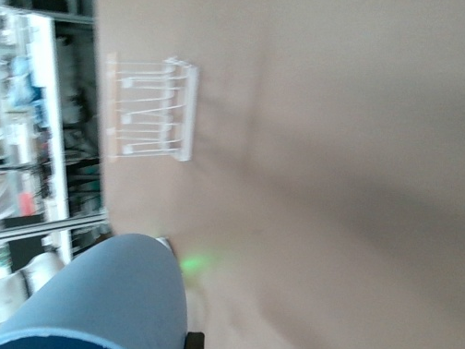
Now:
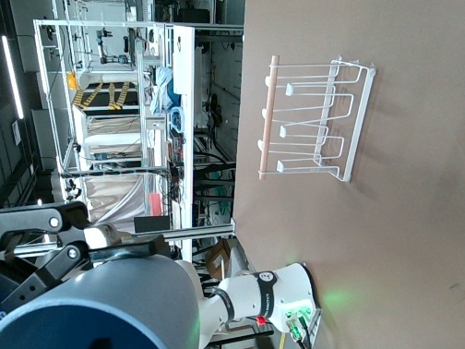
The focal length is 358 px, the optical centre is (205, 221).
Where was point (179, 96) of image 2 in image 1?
[40, 89]
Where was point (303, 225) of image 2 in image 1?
[160, 203]
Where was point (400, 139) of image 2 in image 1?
[218, 124]
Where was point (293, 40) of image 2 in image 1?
[137, 39]
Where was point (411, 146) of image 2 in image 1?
[224, 128]
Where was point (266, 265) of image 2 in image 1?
hidden
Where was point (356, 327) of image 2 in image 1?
[206, 281]
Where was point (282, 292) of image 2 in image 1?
hidden
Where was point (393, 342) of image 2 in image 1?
[229, 284]
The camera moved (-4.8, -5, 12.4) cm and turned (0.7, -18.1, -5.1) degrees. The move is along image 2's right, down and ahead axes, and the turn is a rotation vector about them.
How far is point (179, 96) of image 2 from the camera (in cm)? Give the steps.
Same point in image 1: (40, 89)
Lens distortion: small
Without the rotation = (40, 89) rotated by (-0.7, 18.1, 5.1) degrees = (174, 96)
Shift in x = 174 - 179 = -5 px, too small to triangulate
Depth by eye ≈ 271.2 cm
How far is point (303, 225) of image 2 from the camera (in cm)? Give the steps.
Same point in image 1: (160, 203)
Lens distortion: small
Without the rotation = (160, 203) rotated by (-0.7, 18.1, 5.1) degrees = (276, 208)
Shift in x = 276 - 303 = -27 px
Pixels from centre = 276 - 205 = 71 px
Depth = (focal length * move right - pixels from centre * move ahead) / shift = (358 * (-4.8) - 71 * 12.4) / (-27) = (-1718.4 - 880.4) / (-27) = -2598.8 / (-27) = 96.3 cm
